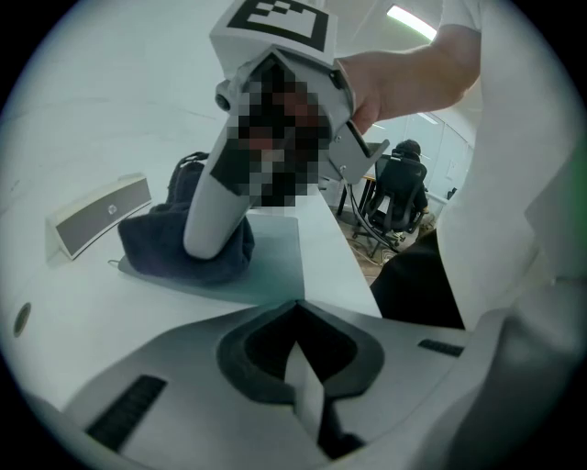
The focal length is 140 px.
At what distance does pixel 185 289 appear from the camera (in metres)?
0.103

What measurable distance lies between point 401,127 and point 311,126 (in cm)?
352.3

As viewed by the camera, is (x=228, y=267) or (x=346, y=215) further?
(x=346, y=215)

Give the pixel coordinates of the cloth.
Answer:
(157,242)

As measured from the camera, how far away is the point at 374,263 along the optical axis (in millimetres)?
1507

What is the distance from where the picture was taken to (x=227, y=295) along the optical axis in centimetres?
10.6

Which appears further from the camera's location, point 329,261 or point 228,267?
point 329,261

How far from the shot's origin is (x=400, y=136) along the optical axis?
2.058 m

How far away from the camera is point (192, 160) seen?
0.104m

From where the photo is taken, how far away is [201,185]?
2.95 inches

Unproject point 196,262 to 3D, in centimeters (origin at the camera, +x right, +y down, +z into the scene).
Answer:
(-8.2, 2.5, 10.0)

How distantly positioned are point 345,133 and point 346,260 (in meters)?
0.136

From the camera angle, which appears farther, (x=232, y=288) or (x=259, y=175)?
(x=232, y=288)

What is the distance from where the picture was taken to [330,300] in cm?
11.6

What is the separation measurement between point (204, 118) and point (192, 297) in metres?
0.861

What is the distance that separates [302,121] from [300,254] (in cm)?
13.1

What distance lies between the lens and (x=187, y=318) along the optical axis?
0.279ft

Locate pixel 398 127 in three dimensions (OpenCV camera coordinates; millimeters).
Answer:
(2076, -2125, 1970)
